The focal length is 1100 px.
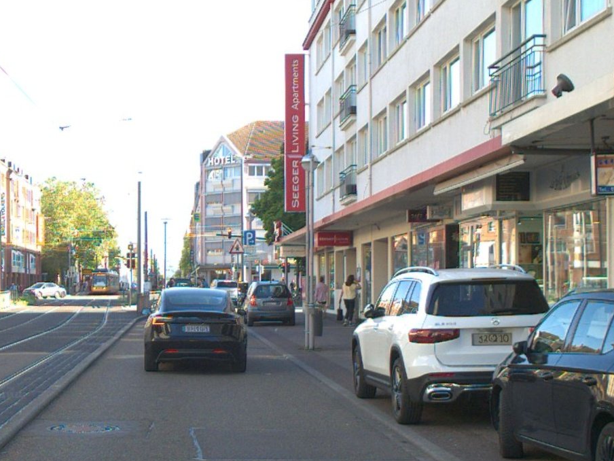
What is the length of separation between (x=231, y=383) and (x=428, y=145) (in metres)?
14.3

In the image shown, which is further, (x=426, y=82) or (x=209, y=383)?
(x=426, y=82)

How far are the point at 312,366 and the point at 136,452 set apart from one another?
10.5 m

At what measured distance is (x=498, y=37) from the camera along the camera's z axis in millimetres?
23323

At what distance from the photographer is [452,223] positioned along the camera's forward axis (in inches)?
1102

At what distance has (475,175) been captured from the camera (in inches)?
783

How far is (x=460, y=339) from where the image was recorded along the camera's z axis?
11.8 meters

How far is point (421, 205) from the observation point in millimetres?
30052

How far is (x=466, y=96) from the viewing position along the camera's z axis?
26094 millimetres

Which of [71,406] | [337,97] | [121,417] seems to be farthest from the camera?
[337,97]

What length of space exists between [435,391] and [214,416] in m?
2.60

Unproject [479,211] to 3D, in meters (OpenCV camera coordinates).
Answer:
(3.26, -0.34, 21.41)

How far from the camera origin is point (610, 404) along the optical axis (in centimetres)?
761

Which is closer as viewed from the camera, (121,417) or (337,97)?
(121,417)

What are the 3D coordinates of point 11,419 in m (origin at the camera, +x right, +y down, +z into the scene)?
(-3.12, 1.89, 11.28)

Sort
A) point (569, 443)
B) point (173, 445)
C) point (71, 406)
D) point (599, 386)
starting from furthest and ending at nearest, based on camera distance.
point (71, 406) → point (173, 445) → point (569, 443) → point (599, 386)

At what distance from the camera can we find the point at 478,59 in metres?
26.0

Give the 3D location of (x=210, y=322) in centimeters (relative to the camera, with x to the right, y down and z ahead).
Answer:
(-164, 149, 1858)

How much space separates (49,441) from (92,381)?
6448 millimetres

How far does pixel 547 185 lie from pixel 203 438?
10727mm

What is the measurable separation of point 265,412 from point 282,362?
8.60m

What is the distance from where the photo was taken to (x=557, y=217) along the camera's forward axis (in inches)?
793
